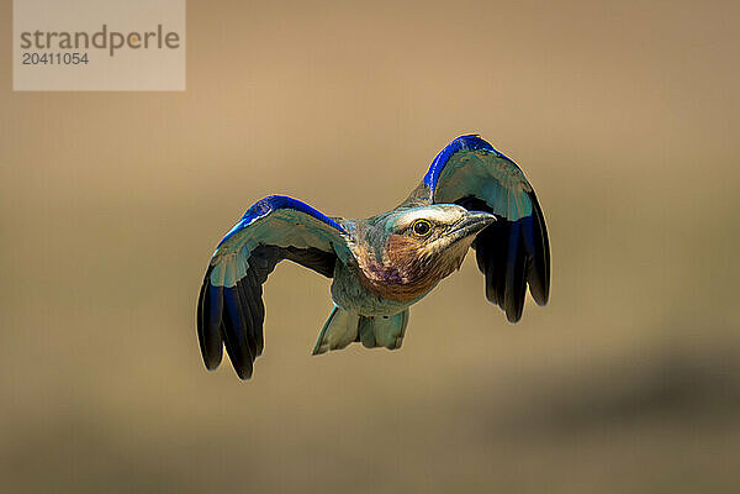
Please report the distance between the lens and the lilac-breasted roller. A rough figure will do. Don't use digits.
Four feet
Compute the depth of pixel (373,234) in camera coordinates. A rough figure will do. Don't use digits.
Four feet
Which is closer to where the photo was taken from, pixel (278,213) or pixel (501,282)?
Pixel (278,213)
Could you check if pixel (371,327) is closer to the camera than 2 feet?
No
How far from pixel (501,282) is pixel (278,213)? A rough figure will do. Don't use digits.
One foot
